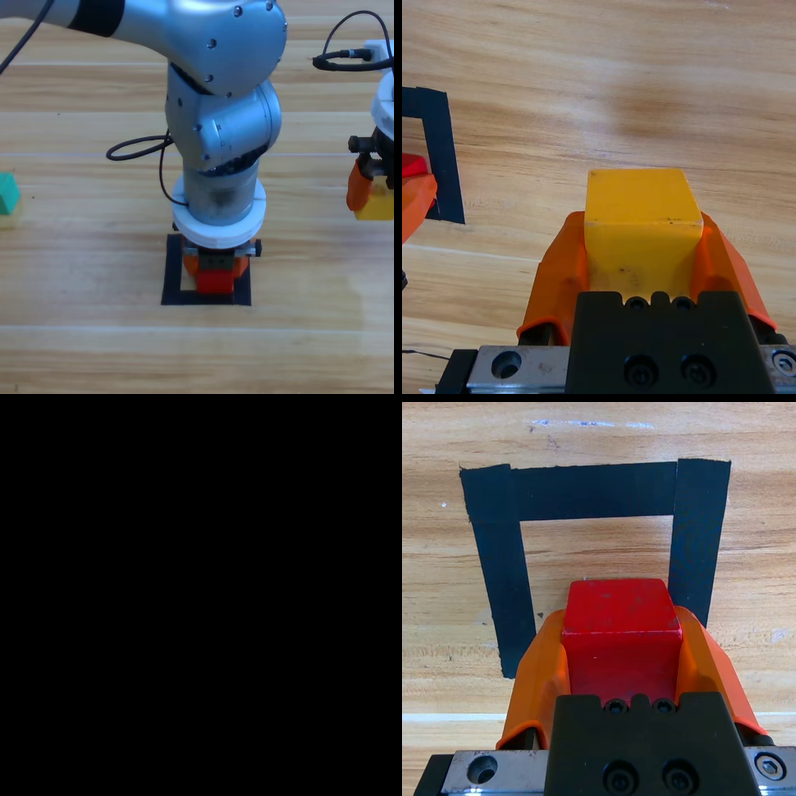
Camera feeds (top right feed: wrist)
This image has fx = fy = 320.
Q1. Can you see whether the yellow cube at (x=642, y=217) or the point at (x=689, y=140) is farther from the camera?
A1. the point at (x=689, y=140)

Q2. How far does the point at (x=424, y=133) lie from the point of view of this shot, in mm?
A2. 232 millimetres

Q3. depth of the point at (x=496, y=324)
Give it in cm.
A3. 31.8 centimetres

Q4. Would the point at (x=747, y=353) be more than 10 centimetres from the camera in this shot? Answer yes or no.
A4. no

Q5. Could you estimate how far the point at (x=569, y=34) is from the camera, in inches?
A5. 7.5 inches

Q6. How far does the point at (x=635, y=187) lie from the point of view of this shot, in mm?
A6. 133 millimetres

